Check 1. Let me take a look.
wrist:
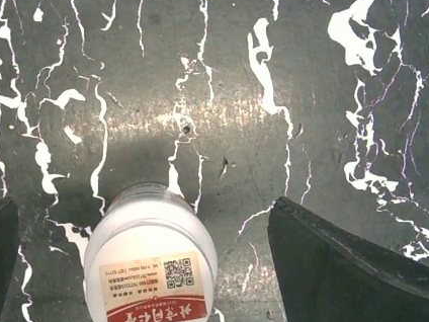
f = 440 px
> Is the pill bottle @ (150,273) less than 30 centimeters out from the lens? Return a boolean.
True
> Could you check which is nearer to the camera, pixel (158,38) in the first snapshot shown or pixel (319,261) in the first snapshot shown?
Pixel (319,261) in the first snapshot shown
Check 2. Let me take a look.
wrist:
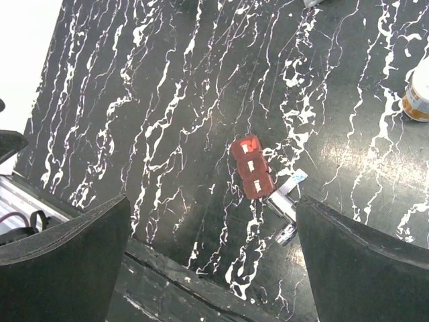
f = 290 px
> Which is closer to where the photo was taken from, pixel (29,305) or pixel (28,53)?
Pixel (29,305)
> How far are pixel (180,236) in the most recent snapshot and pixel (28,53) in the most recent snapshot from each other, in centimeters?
56.3 centimeters
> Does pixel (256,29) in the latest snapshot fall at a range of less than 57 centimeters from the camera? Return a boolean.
True
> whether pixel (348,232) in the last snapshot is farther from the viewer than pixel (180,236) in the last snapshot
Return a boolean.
False
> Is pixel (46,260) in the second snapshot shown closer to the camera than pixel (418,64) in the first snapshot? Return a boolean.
True
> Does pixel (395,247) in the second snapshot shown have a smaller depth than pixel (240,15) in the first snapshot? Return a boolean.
True
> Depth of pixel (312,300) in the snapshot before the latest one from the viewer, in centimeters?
11.5 centimeters
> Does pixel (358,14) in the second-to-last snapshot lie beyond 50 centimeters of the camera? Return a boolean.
False
